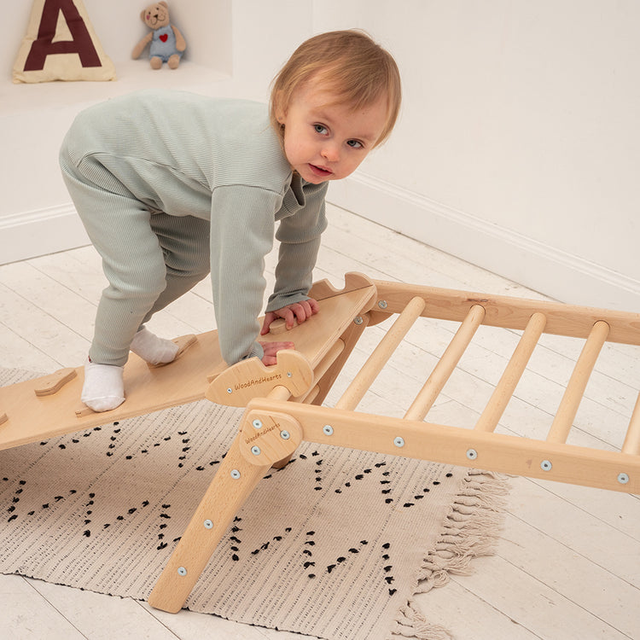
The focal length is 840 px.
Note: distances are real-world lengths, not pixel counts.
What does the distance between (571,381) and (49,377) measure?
88cm

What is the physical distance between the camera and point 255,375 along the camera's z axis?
4.01 ft

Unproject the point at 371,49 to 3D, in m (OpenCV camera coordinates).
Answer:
(0.07, -0.37, 1.16)

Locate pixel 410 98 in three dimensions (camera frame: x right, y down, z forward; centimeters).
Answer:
(27, -65, 245)

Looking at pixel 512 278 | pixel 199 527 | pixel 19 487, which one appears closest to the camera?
pixel 199 527

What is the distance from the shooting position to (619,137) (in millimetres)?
1984

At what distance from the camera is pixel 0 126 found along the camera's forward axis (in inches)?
86.0

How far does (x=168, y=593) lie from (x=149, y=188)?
0.62 m

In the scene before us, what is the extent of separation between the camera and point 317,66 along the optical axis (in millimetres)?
1156

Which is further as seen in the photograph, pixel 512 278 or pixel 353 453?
pixel 512 278

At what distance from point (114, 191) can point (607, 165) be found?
1.25 meters

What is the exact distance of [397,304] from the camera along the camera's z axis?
1522 mm

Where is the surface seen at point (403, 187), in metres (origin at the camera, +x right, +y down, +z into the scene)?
(0.26, -0.41, 2.60)

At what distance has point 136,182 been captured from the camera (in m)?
1.32

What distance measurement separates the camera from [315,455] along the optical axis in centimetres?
161

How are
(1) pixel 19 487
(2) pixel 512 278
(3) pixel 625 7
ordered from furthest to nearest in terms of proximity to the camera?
(2) pixel 512 278 → (3) pixel 625 7 → (1) pixel 19 487

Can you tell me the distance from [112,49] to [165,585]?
1.94m

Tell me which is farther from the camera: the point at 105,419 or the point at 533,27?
the point at 533,27

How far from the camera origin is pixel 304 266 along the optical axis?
148 cm

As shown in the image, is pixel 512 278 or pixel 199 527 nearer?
pixel 199 527

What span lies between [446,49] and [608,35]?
1.61 ft

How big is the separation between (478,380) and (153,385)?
0.79m

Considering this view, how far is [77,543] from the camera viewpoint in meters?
1.38
